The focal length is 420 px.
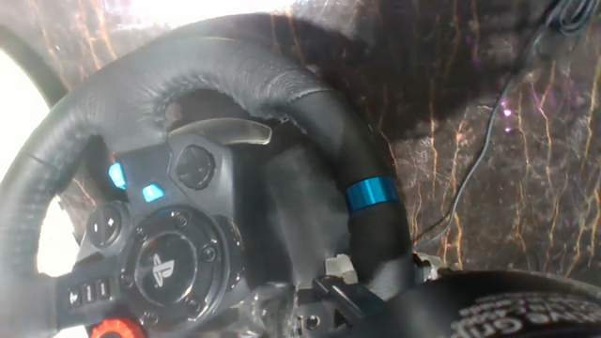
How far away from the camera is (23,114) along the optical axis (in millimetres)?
343

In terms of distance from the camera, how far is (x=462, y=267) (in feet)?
1.57

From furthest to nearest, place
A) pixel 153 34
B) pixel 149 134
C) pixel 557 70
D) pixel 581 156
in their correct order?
pixel 581 156 > pixel 557 70 > pixel 153 34 > pixel 149 134

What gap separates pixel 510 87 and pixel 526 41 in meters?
0.04

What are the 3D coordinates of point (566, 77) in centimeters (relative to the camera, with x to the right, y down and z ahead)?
(23.1, -8.4, 37.9)

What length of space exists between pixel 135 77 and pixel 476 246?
0.38m

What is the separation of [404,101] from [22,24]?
31.9cm

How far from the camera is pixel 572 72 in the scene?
377 mm

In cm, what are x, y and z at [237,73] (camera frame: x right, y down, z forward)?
(-4.1, -5.8, 25.1)

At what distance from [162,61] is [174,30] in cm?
10.4

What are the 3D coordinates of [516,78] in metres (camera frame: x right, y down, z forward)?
(0.184, -0.082, 0.377)

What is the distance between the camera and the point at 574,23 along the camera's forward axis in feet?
1.16

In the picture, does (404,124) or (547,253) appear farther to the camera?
(547,253)

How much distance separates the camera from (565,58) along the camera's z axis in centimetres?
37.1

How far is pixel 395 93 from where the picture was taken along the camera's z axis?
14.87 inches

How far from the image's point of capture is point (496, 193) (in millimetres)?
434

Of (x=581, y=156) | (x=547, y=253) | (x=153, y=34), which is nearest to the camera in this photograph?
(x=153, y=34)

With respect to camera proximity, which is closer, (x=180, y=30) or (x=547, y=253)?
(x=180, y=30)

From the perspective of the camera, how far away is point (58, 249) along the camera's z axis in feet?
1.42

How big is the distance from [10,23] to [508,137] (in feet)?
1.43

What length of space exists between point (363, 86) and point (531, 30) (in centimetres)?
14.6

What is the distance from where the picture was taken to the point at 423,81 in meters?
0.37
